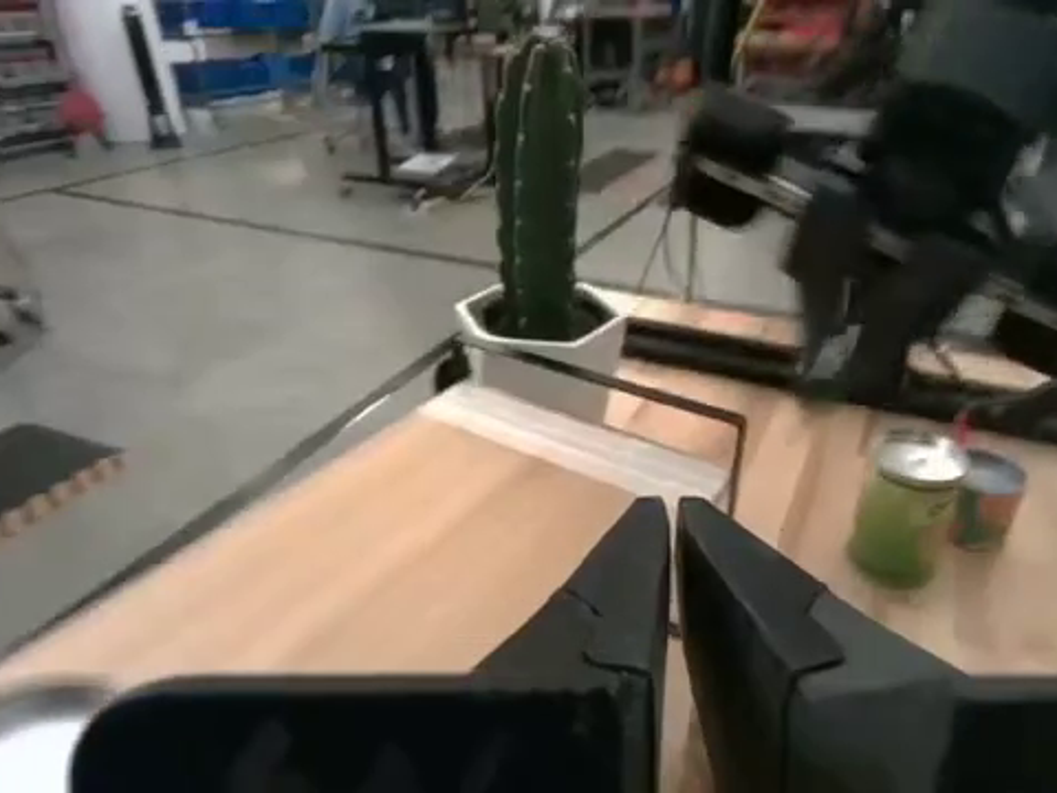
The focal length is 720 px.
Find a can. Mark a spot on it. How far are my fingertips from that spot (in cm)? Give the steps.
Where the fingertips would meet: pixel (673, 528), depth ≈ 11.0 cm
Can: pixel (921, 461), depth ≈ 49.5 cm
Forward = object depth - fingertip depth = 49.5 - 11.0 = 38.5 cm
Right of the fingertips ≈ 20.8 cm
Down from the fingertips ≈ 2.1 cm
Total distance = √(forward² + right² + down²) = √(38.5² + 20.8² + 2.1²) = 43.8 cm
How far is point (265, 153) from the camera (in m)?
5.377
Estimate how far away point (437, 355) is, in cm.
272.5
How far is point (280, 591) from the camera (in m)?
0.317
